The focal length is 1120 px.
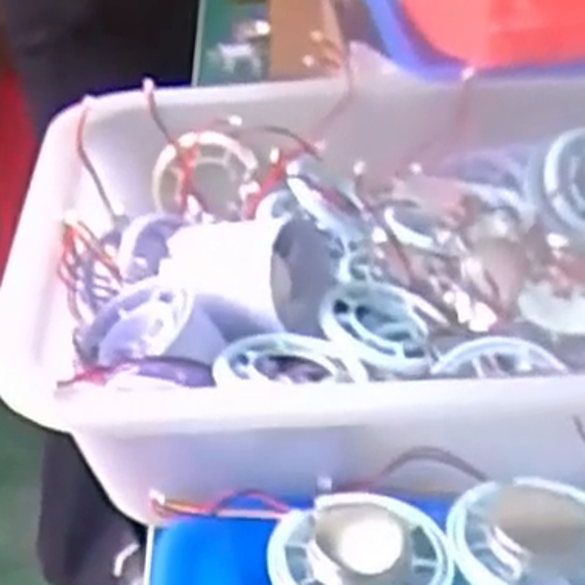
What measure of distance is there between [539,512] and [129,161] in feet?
0.94

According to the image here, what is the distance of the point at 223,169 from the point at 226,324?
0.15 m

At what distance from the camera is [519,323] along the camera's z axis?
44.9 cm

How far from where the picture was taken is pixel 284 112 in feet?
1.88

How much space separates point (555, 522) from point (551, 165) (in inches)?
9.46

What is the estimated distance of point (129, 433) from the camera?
0.36 m

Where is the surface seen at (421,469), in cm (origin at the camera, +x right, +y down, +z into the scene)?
(4.4, 6.1, 39.4)

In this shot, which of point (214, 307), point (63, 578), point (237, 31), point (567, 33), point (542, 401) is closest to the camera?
point (542, 401)

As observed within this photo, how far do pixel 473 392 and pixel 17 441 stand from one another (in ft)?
3.82

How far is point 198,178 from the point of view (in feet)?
1.86

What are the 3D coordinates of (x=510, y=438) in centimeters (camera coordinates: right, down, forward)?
(7.1, 4.8, 37.7)

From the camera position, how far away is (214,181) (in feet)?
1.85

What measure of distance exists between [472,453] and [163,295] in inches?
5.26

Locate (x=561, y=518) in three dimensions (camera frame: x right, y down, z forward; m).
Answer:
(0.088, 0.074, 0.378)

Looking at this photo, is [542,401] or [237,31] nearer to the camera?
[542,401]

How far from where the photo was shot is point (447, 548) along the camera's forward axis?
1.159 feet

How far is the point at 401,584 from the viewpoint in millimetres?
341

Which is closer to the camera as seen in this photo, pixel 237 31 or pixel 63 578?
pixel 237 31

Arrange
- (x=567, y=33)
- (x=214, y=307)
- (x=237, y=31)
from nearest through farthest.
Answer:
1. (x=214, y=307)
2. (x=567, y=33)
3. (x=237, y=31)

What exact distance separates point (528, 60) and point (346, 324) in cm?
20.3

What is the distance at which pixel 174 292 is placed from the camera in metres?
0.44

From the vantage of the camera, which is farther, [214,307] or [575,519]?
[214,307]

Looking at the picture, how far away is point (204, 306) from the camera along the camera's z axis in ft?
1.43
